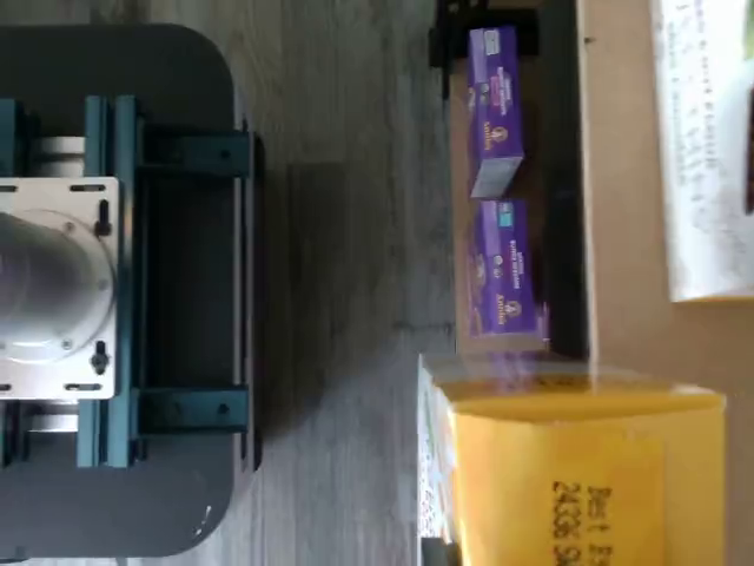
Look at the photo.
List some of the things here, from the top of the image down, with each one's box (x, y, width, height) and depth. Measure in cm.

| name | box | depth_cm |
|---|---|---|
| white box | [650, 0, 104, 301] | 23.2 |
| purple box | [468, 27, 56, 171] | 74.3 |
| purple box | [469, 200, 69, 136] | 72.9 |

